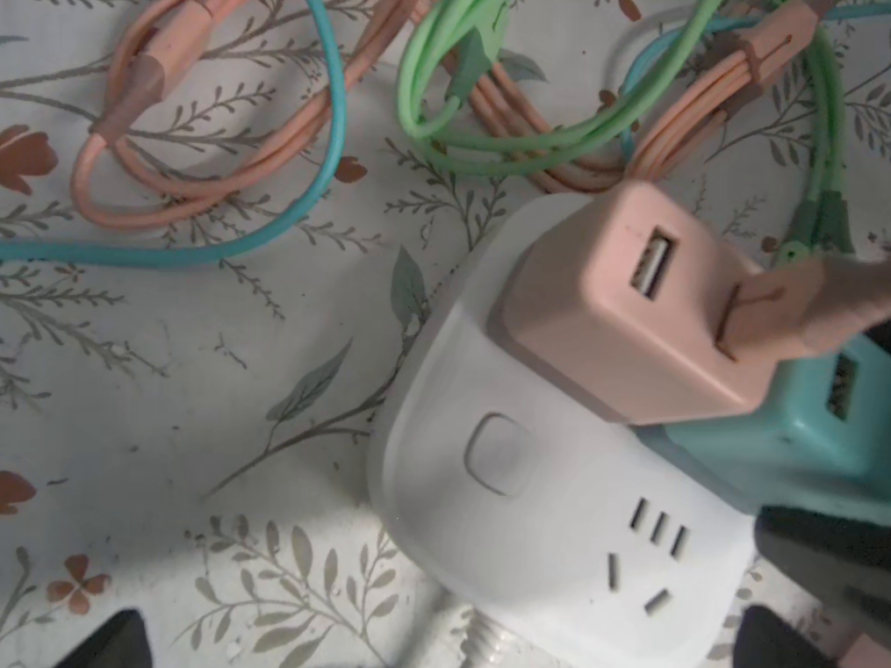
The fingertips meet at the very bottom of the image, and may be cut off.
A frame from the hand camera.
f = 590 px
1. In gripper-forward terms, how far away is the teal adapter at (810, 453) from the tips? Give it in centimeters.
2.2
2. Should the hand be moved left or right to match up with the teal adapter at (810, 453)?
right
